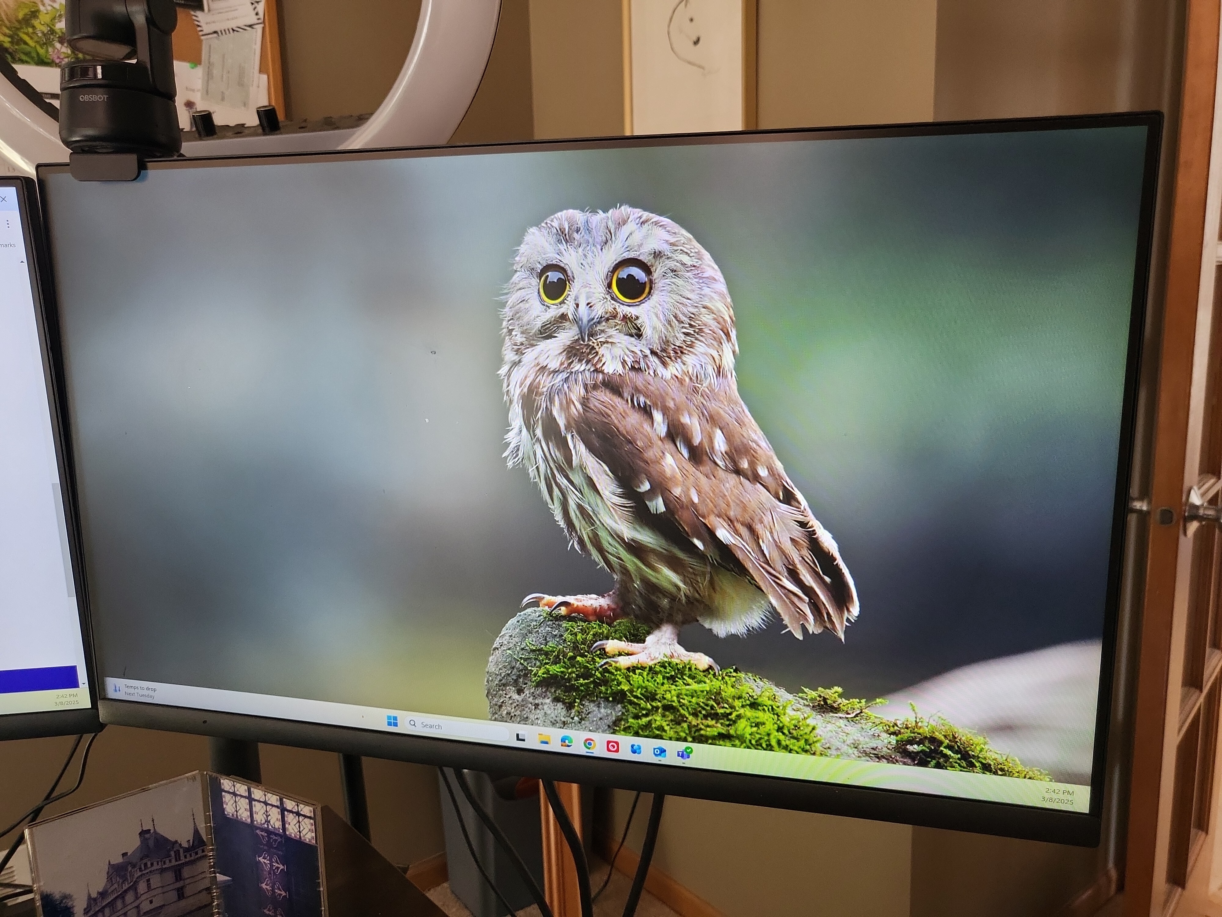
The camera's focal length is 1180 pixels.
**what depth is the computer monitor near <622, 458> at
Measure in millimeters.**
668 millimeters

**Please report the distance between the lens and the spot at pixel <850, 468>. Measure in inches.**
24.8 inches

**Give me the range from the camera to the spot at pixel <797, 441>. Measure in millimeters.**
635 millimeters

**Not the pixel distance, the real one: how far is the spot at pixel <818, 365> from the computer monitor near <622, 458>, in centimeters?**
12.2 centimeters

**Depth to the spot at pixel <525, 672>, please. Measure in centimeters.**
70.0 centimeters

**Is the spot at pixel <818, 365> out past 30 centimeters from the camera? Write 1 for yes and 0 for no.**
1

